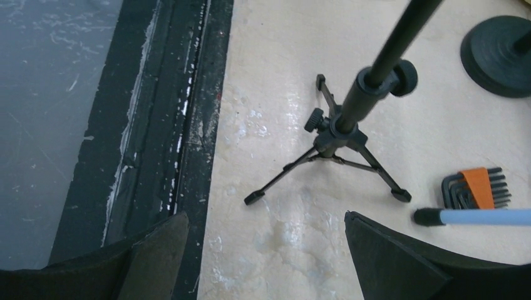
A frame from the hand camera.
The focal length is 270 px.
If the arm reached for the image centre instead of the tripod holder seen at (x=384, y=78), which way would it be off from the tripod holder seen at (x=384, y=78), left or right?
Left.
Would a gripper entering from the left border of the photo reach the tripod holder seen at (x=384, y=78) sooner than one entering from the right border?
No.
